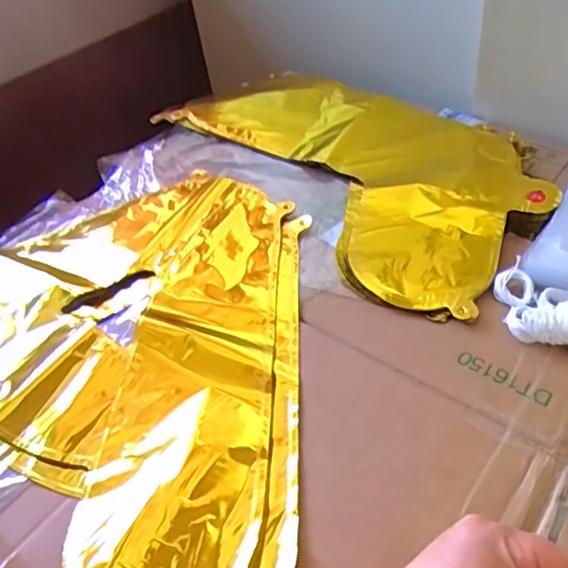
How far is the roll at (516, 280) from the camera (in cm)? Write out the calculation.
Edges: (517, 256), (517, 305)
Physical size ≈ 3.6 cm
Size in pixels = 305 − 256 = 49 px
Focal length ≈ 600 px
Depth = focal length × physical size / size in pixels = 600 × 3.6 / 49 = 44.1 cm
